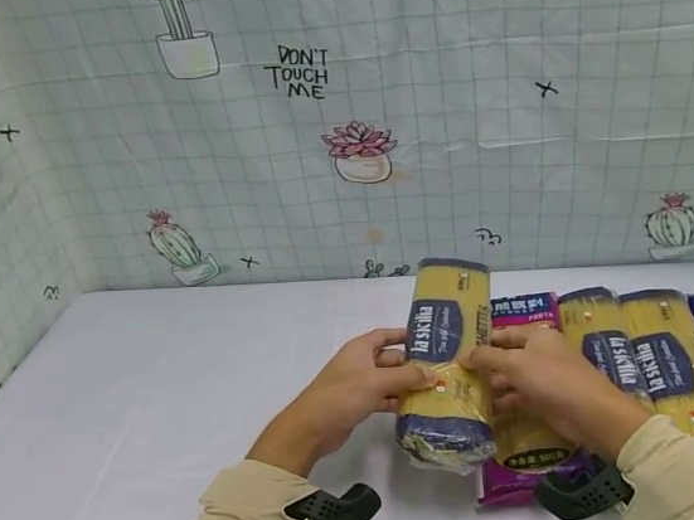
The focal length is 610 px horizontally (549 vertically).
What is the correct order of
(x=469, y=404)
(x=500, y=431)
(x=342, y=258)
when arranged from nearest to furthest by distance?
1. (x=469, y=404)
2. (x=500, y=431)
3. (x=342, y=258)

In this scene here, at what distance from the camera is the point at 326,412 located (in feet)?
1.471

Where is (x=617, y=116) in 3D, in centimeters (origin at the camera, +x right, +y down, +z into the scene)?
(27.8, -16.3, 63.5)

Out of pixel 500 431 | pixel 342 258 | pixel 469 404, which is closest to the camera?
pixel 469 404

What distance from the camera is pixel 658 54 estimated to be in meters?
0.584

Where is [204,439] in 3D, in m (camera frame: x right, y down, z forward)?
(-0.138, 0.195, 0.593)

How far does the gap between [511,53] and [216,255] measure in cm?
45.0

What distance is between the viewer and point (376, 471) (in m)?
0.526

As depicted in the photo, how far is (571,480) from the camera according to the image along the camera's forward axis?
447mm

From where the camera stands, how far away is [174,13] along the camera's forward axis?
2.048ft

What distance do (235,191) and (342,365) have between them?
1.155 ft

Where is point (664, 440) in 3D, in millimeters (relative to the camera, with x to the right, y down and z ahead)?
(205, 130, 388)

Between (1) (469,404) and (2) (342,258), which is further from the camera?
(2) (342,258)

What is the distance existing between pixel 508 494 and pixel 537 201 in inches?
15.33

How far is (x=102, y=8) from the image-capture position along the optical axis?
63.0cm

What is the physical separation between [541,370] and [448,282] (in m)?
0.179

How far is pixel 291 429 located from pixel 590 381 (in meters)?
0.218

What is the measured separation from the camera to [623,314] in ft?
2.090

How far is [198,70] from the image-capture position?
659 mm

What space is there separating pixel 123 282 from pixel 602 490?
0.667 meters

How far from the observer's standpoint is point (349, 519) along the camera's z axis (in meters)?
0.426
